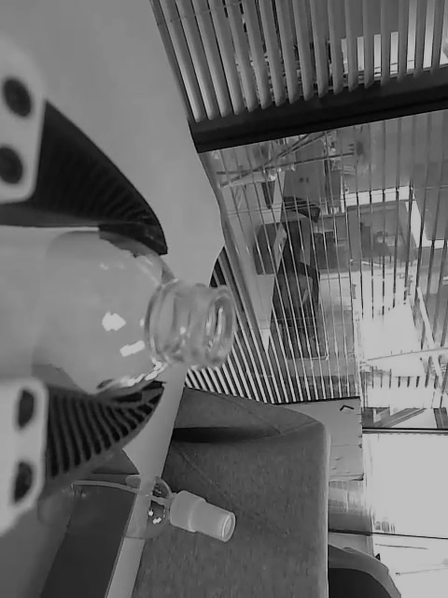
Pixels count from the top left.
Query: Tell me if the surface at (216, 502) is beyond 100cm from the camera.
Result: nope
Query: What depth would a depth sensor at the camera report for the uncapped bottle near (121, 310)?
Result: The depth is 10.1cm.
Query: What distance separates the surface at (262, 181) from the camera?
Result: I'd say 84.3cm.
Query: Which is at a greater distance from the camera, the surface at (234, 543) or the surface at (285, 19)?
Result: I think the surface at (285, 19).
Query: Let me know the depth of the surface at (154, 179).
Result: Close to 53.6cm.
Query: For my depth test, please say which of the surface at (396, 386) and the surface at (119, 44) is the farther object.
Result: The surface at (396, 386), I'd say.
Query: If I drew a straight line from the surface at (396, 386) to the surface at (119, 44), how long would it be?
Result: Somewhere around 121.5cm.
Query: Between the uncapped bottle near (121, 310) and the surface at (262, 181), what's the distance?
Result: Straight line: 79.0cm.
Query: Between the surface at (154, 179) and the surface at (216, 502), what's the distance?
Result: approx 40.6cm
